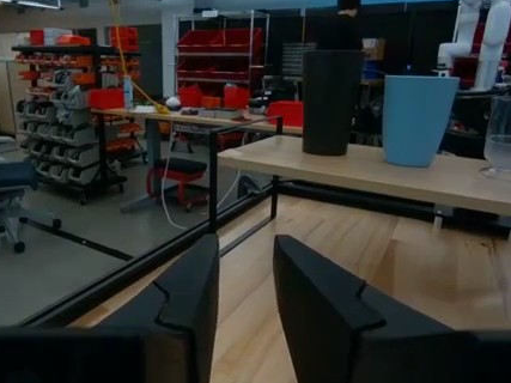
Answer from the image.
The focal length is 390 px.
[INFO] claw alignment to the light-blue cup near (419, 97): 214 millimetres right, 5 millimetres up
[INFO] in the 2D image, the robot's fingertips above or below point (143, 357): above
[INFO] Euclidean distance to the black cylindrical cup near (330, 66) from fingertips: 409 millimetres
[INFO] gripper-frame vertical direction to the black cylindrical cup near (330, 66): up
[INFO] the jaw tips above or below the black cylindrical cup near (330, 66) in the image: below
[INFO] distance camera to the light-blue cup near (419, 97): 431 millimetres
